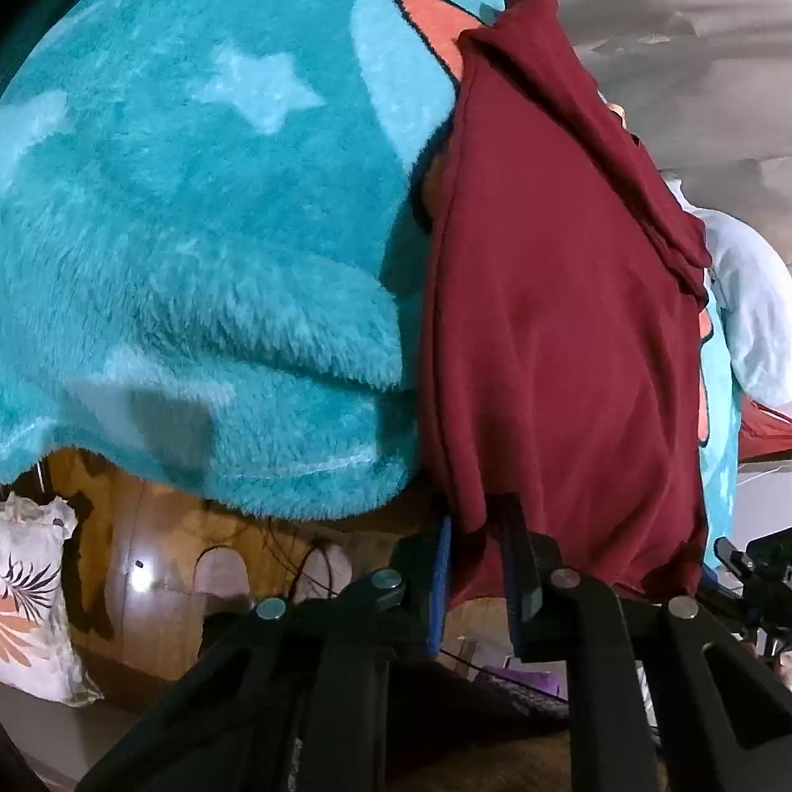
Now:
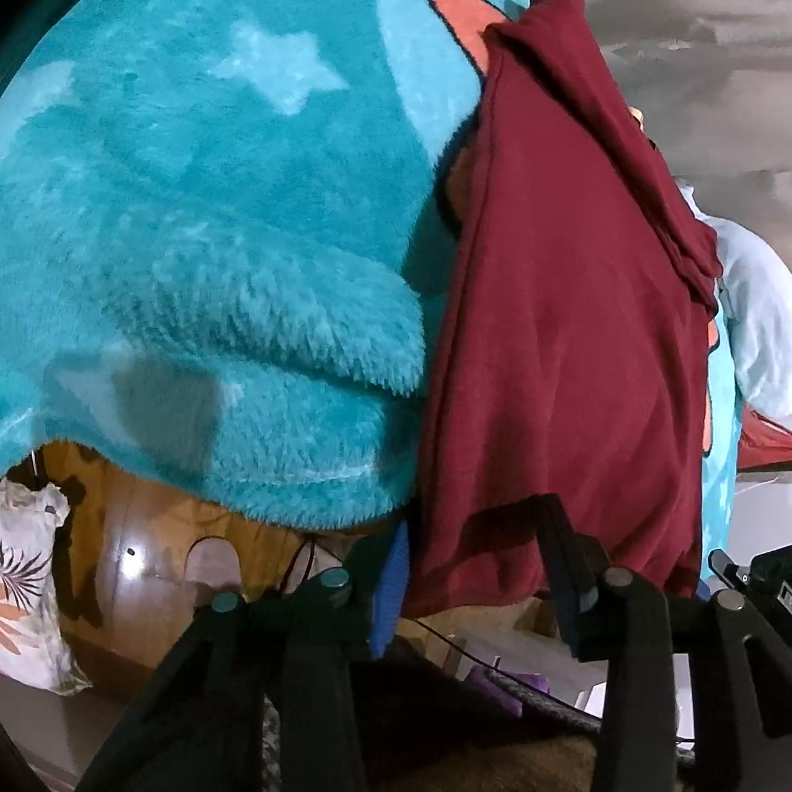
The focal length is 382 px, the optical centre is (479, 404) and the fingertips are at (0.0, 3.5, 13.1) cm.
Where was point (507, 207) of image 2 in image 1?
[480, 209]
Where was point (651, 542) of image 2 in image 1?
[640, 533]
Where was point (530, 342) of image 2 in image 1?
[506, 337]
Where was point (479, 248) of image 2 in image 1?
[449, 248]
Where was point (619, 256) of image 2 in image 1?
[601, 251]
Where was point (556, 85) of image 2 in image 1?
[532, 87]
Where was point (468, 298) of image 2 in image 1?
[442, 297]
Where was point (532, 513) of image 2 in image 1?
[496, 511]
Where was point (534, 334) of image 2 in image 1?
[508, 329]
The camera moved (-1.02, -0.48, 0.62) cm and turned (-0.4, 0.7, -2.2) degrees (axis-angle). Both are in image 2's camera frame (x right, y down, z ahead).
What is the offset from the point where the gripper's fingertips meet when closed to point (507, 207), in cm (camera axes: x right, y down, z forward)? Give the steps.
In image 1: (480, 209)
Lens distortion: too large to triangulate
Estimated depth ~ 13.3 cm
Right of the camera ~ 1.1 cm
Down from the camera ~ -7.6 cm
From the fingertips = (right, down, depth) - fingertips = (1.1, -7.6, 13.3) - (0.0, 3.5, 13.1) = (1.1, -11.1, 0.2) cm
Between the fingers? no
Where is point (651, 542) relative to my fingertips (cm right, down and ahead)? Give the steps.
In image 1: (640, 533)
Lens distortion: too large to triangulate
Estimated depth ~ 18.7 cm
Right of the camera ~ 9.6 cm
Down from the camera ~ 7.7 cm
From the fingertips = (right, down, depth) - fingertips = (9.6, 7.7, 18.7) - (0.0, 3.5, 13.1) = (9.6, 4.2, 5.6) cm
Between the fingers? no
